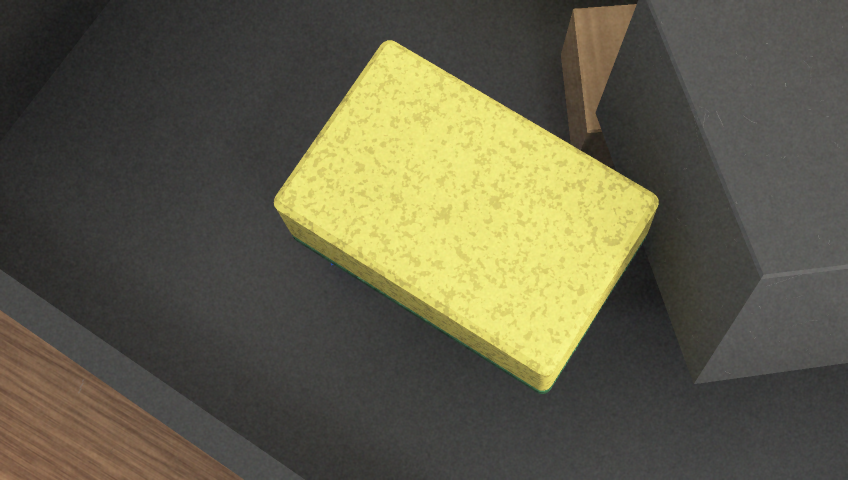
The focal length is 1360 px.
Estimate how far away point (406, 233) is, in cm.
37.9
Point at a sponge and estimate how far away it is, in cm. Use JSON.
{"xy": [466, 214], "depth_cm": 38.0}
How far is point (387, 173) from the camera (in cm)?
38.4
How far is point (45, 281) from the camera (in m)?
0.483
